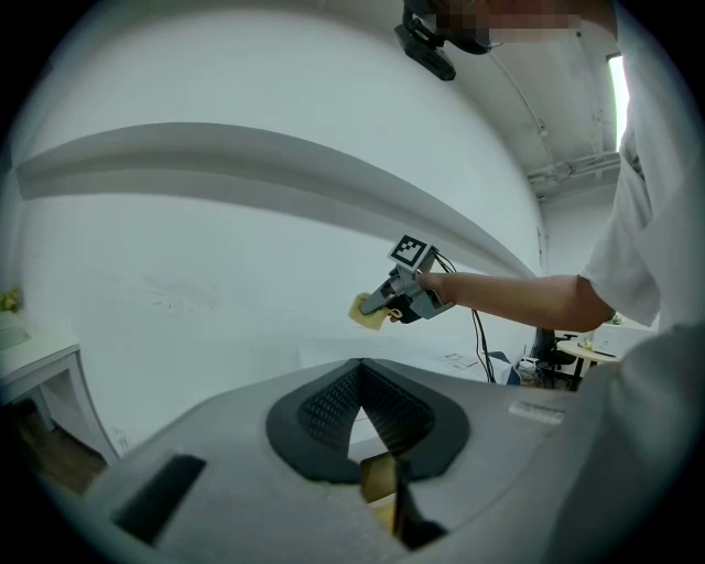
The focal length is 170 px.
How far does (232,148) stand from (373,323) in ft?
2.07

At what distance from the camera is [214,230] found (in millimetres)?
399

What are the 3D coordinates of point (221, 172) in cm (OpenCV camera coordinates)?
(-42.6, -35.0, 39.3)

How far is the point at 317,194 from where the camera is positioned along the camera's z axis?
0.52m

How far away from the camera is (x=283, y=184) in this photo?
0.48m

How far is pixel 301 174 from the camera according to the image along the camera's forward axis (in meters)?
0.50

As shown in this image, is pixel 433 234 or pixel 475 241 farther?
pixel 475 241

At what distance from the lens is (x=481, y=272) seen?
95.9 cm

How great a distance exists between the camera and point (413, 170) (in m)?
0.49

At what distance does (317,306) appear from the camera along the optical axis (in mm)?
529

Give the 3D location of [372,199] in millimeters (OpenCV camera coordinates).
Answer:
(72, -317, 608)

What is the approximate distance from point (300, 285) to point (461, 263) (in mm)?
851

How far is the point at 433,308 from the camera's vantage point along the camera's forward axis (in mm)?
277

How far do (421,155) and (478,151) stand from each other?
2.230 ft

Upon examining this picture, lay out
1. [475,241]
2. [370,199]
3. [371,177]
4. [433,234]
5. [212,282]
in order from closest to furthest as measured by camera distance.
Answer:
[212,282] < [371,177] < [370,199] < [433,234] < [475,241]

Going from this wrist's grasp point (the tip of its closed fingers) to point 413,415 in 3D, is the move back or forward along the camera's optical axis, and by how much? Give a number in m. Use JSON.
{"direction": "back", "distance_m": 0.049}

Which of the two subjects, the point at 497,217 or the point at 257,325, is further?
the point at 497,217

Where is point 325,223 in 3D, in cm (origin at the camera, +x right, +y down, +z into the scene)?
(-9.7, -19.5, 53.8)

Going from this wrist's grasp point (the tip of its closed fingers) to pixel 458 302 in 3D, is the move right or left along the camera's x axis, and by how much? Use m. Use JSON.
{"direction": "right", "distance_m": 0.183}

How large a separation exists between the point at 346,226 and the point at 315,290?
24.7 cm

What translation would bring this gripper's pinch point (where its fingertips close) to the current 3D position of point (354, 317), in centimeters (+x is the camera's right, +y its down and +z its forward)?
(-0.8, 2.9, 25.4)

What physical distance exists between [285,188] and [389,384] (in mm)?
590

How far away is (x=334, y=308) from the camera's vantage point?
55.2 cm

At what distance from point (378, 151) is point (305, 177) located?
0.26 meters

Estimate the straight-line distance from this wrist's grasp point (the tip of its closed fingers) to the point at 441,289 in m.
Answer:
0.23

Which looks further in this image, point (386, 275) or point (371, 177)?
point (386, 275)

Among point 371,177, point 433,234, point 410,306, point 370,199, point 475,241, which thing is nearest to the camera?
point 410,306
